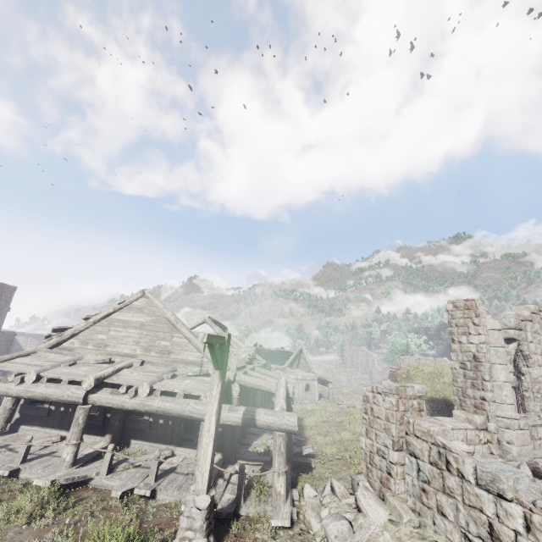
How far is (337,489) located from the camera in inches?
324

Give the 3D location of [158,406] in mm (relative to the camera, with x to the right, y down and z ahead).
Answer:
(-3678, 4455, 8883)

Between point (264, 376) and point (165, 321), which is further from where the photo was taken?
point (264, 376)

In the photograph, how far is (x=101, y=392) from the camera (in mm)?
9219

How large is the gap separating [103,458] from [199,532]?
5.32 m

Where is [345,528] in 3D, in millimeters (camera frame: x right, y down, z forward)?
(1792, 6167, 6480)

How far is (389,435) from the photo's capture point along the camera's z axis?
7.66 meters

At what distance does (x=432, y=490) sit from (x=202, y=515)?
5.52m

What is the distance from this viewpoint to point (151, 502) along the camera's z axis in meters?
7.68

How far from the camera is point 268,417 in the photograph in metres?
8.61

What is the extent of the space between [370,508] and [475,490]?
2.53m

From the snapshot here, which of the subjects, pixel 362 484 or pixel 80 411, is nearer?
pixel 362 484

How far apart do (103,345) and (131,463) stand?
17.2 feet

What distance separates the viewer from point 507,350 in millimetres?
11539

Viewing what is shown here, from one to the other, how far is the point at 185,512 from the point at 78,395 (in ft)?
18.2

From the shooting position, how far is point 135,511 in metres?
7.04

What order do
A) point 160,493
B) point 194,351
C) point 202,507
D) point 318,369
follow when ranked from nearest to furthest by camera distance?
1. point 202,507
2. point 160,493
3. point 194,351
4. point 318,369

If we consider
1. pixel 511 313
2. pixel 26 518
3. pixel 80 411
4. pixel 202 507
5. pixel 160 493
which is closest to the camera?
pixel 202 507

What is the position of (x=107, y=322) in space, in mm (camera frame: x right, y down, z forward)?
(-7488, 2341, 12383)

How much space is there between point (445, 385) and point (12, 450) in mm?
20376

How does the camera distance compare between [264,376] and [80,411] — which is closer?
[80,411]

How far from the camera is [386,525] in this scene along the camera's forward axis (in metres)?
6.46

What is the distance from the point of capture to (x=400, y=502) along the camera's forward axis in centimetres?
690
